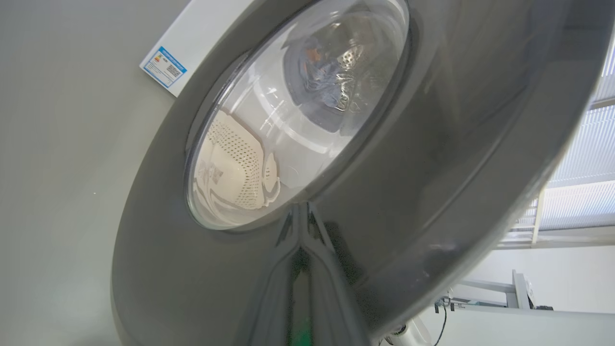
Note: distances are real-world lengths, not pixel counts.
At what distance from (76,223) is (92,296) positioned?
0.468ft

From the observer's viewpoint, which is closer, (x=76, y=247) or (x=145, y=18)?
(x=76, y=247)

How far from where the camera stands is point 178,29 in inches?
18.90

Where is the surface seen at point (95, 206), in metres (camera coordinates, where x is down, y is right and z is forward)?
(0.078, -0.421, 0.461)

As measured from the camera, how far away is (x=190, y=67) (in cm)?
56.0

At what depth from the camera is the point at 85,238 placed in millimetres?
440

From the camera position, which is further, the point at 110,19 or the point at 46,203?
the point at 110,19

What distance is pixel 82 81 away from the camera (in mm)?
468

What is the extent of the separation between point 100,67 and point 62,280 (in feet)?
1.417

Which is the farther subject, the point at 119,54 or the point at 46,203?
the point at 119,54

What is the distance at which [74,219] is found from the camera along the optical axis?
0.432 meters

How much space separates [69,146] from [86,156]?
0.107ft

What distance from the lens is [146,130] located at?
0.560 metres

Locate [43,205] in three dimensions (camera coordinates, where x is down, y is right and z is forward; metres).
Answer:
(0.068, -0.469, 0.401)

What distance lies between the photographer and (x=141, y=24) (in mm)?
573

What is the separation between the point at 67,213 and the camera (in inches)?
16.75

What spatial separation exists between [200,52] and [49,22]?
28.5cm

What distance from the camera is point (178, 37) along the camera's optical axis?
1.633 ft

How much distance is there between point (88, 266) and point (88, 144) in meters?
0.239

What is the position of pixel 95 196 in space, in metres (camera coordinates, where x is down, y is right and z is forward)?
(0.059, -0.423, 0.464)

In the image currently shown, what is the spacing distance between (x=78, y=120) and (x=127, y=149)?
100mm
